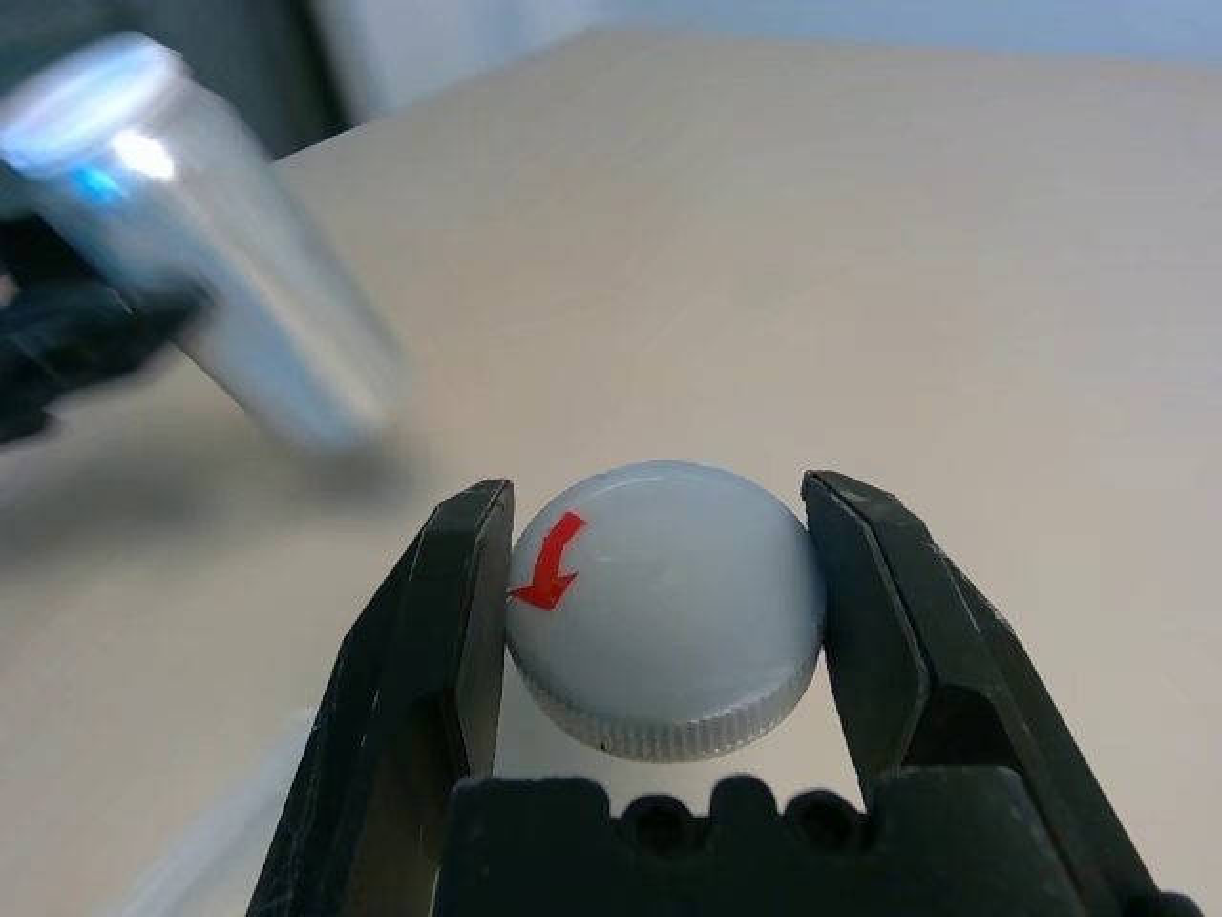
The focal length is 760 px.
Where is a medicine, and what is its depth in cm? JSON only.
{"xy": [663, 612], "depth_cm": 10.9}
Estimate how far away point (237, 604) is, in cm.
34.6
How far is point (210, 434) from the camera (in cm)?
44.8
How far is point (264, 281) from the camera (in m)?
0.217
